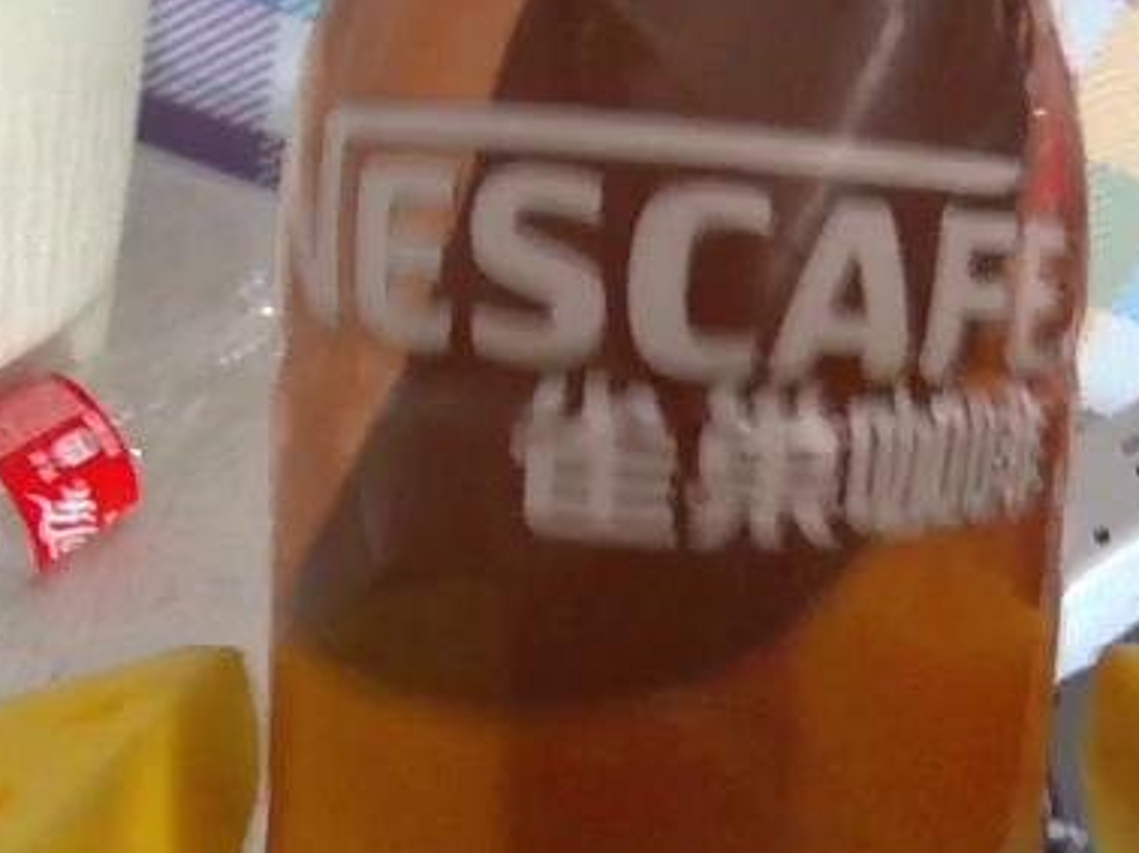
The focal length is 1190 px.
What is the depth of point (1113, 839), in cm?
8.9
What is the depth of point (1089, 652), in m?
0.383
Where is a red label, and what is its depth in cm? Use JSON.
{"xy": [52, 447], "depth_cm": 44.1}
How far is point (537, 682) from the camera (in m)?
0.069
